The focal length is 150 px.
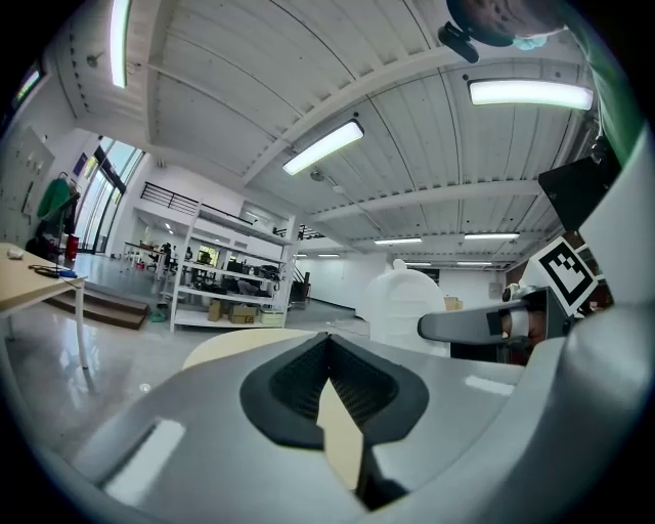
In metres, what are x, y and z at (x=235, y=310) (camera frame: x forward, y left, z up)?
(2.214, 1.425, -0.792)

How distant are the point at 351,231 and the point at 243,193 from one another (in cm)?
315.6

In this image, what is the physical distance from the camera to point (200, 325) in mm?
2013

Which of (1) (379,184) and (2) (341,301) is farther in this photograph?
(2) (341,301)

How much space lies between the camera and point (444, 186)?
1.977m

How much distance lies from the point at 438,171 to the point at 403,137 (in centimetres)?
78.4

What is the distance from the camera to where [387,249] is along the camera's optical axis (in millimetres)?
5152

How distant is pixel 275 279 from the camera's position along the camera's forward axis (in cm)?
270.2

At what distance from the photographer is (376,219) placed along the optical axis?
142.70 inches

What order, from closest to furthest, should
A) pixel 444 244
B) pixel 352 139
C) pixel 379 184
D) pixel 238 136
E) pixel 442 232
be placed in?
1. pixel 352 139
2. pixel 238 136
3. pixel 379 184
4. pixel 442 232
5. pixel 444 244

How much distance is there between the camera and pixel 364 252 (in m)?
5.459

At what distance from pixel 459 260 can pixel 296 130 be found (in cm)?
593.2

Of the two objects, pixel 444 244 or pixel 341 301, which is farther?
pixel 341 301

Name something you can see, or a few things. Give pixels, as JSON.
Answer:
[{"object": "soap dish", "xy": [403, 305]}]

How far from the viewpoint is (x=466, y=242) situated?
351.1 cm

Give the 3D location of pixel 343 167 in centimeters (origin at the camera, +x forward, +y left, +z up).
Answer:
(214.6, -27.9, 143.9)

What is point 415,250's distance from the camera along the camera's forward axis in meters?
4.973

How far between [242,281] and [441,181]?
5.198 m
